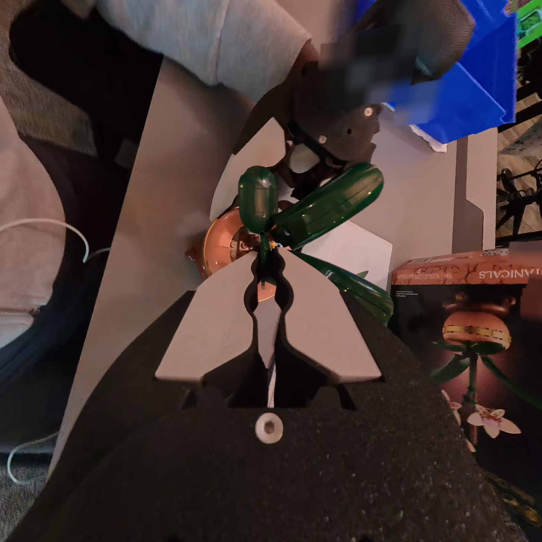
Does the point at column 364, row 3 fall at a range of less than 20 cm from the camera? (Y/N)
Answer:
N
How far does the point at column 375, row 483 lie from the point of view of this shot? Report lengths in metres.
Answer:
0.042 m
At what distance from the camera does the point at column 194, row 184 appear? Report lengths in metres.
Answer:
0.240 m
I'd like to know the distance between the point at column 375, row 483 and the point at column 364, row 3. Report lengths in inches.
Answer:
20.8 in
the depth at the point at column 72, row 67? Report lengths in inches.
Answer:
9.2 in
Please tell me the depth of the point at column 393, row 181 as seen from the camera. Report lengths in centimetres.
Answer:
39.3 cm
